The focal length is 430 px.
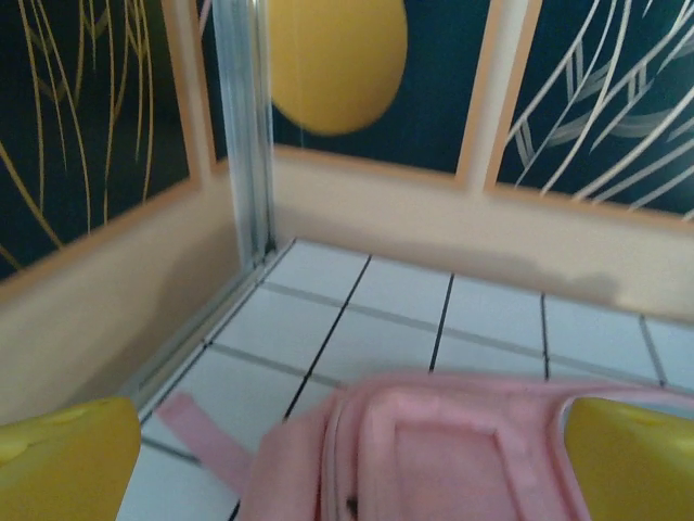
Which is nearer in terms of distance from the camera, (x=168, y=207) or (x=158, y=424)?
(x=158, y=424)

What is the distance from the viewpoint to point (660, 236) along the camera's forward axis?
0.42m

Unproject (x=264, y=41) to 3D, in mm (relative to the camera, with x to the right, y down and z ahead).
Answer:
(-85, -232, 448)

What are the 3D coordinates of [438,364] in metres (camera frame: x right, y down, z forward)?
(0.085, 0.091, 0.387)

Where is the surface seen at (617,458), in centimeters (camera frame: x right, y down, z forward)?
(4.9, 3.5, 7.6)

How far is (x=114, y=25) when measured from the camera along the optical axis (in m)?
0.32

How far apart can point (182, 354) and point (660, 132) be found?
470 mm

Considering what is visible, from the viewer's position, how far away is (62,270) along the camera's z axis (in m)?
0.32

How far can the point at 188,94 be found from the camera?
410mm

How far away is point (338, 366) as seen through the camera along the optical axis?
0.38m

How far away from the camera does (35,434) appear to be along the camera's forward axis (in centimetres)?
7.5

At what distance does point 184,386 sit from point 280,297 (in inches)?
5.41

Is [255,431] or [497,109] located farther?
[497,109]

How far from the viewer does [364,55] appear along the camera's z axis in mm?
427

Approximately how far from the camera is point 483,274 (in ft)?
1.64

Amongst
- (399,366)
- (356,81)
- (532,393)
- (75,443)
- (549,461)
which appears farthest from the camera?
(356,81)

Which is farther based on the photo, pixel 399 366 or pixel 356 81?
pixel 356 81

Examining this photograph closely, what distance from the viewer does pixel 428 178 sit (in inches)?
18.46

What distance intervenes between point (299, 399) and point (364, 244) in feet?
0.78

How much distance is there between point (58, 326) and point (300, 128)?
312mm

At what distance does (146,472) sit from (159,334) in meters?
0.15

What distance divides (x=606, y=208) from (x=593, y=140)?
7.1 cm

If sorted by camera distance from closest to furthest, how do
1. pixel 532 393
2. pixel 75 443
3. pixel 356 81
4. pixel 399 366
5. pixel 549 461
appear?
pixel 75 443 → pixel 549 461 → pixel 532 393 → pixel 399 366 → pixel 356 81
